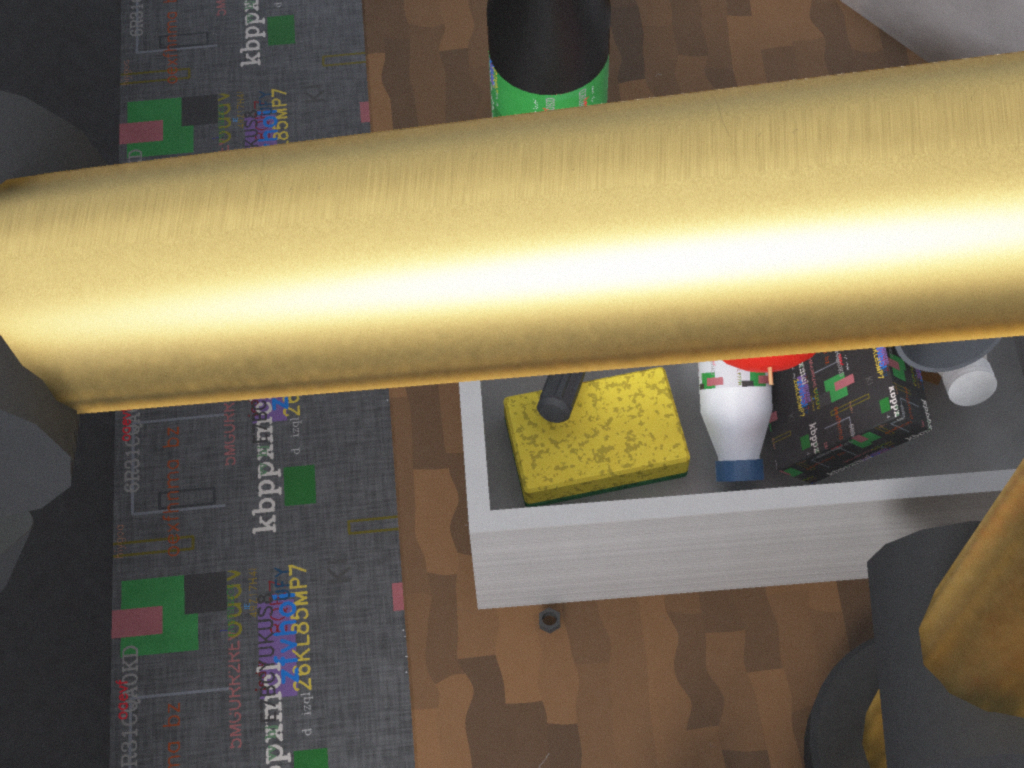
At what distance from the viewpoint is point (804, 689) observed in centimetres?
103.5

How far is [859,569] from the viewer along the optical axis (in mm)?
1053

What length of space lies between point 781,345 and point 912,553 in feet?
1.24

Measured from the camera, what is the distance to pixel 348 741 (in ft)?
5.64

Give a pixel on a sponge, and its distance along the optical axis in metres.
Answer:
[598, 439], 1.085 metres

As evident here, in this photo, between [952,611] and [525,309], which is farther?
[952,611]

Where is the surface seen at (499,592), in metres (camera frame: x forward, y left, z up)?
(1.041, 0.008, -0.126)

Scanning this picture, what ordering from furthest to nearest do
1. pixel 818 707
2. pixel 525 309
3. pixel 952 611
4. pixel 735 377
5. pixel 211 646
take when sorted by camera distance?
pixel 211 646 > pixel 735 377 > pixel 818 707 > pixel 952 611 > pixel 525 309

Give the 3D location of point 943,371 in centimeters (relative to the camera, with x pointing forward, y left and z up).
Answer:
(102.3, -25.6, 0.7)

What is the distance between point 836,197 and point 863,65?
81.3 centimetres

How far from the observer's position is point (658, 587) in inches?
41.51

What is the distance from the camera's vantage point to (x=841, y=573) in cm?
105.7

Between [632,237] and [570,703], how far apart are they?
1.925 feet

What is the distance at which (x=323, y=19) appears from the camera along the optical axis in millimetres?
2157

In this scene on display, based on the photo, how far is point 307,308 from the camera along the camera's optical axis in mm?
526

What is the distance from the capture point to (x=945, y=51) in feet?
4.02

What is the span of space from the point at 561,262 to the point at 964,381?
1.985 ft

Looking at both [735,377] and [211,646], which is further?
[211,646]
